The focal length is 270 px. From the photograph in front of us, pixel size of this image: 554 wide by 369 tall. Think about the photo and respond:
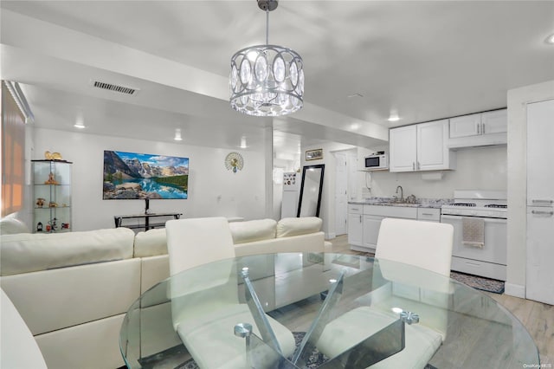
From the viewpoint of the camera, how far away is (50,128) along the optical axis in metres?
5.05

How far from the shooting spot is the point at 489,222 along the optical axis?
3484 millimetres

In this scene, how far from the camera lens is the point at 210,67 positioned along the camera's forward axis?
8.42ft

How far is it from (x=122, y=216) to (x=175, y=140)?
2.07 metres

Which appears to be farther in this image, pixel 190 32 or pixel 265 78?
pixel 190 32

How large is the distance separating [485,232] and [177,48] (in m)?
4.20

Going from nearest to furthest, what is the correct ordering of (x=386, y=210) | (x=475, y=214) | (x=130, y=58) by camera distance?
(x=130, y=58)
(x=475, y=214)
(x=386, y=210)

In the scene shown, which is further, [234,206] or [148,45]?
[234,206]

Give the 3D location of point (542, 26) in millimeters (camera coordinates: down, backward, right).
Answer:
(-1138, -1911, 1911)

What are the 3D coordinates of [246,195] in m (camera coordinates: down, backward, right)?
(0.33, -8.05, -0.93)

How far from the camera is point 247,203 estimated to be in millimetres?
8078

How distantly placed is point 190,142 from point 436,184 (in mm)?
5418

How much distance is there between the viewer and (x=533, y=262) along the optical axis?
2.87 m

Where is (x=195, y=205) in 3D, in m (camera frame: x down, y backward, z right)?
(0.56, -6.99, -2.16)

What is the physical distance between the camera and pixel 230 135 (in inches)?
226

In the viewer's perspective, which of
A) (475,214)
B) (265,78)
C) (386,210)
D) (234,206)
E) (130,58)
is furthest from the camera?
(234,206)

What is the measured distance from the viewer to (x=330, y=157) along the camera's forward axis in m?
6.36

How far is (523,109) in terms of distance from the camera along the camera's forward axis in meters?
2.96

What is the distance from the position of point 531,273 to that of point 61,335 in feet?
13.8

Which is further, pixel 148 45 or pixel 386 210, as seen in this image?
pixel 386 210

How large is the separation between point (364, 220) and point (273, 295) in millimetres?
3369

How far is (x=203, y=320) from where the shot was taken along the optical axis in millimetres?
1370

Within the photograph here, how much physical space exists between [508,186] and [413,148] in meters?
1.70
